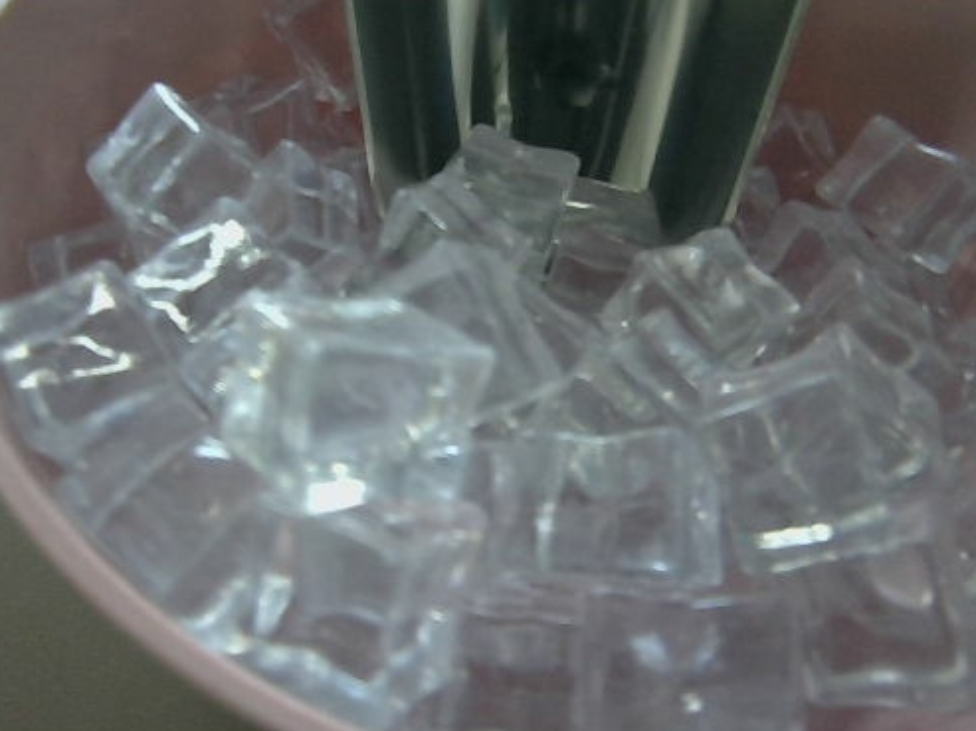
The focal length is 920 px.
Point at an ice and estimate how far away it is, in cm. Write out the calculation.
Pixel: (917, 195)
Opposite edges: (849, 146), (973, 238)
Size in pixels = √((973 - 849)² + (238 - 146)²) = 154 px
Real size ≈ 3.2 cm
Distance from the camera = focal length · real size / size in pixels = 920 · 3.2 / 154 = 19.1 cm
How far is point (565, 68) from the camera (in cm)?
18.8
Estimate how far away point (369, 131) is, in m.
0.20
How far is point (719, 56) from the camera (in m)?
0.18
